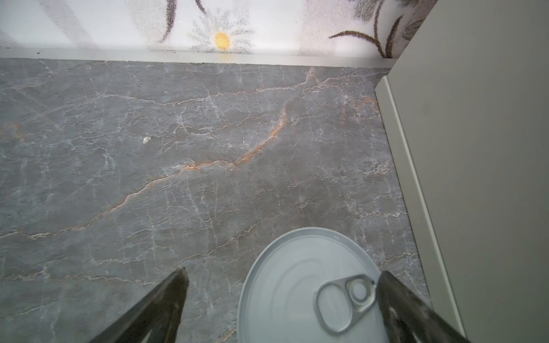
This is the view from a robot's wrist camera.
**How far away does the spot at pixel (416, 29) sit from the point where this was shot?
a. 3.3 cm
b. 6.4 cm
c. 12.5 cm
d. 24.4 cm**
d.

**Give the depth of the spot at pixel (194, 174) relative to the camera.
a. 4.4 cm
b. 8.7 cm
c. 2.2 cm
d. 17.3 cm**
d.

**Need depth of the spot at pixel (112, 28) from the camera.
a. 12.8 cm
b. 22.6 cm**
b.

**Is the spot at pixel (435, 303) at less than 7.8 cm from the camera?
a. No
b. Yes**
a.

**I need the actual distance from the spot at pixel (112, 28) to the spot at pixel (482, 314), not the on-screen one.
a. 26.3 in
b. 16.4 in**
b.

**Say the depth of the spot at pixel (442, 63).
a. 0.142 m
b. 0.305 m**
a.

